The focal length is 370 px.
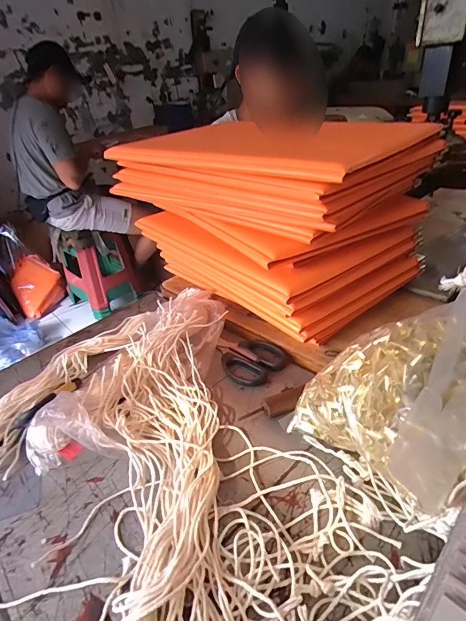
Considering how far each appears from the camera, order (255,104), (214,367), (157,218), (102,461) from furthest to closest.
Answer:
(255,104), (157,218), (214,367), (102,461)

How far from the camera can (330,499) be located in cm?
30.8

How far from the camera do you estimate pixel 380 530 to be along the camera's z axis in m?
0.29

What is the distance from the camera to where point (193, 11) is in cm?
221.9

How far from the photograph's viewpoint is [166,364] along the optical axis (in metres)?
0.44

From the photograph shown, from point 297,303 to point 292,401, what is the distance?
0.10m

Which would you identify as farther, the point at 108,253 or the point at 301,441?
the point at 108,253

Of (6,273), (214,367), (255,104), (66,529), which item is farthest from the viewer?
(6,273)

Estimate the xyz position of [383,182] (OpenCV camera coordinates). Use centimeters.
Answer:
(14.9, -12.6, 36.6)

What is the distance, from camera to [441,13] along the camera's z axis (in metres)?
0.62

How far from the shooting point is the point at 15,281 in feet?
7.63

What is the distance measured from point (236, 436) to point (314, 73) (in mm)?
916

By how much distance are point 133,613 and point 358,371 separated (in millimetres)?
235

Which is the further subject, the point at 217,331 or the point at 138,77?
the point at 138,77

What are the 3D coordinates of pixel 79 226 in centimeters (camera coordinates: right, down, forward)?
(-79.1, -43.5, 190.8)

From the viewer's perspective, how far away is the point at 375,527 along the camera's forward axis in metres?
0.29

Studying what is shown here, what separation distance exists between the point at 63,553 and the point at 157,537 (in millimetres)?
83

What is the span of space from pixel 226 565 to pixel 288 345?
26.1cm

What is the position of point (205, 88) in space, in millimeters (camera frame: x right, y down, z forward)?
(-184, -1458, 2431)

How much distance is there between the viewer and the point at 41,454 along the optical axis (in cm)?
35.7

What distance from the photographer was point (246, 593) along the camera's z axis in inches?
10.09

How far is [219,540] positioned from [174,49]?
2.80 meters

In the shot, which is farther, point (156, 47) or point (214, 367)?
point (156, 47)
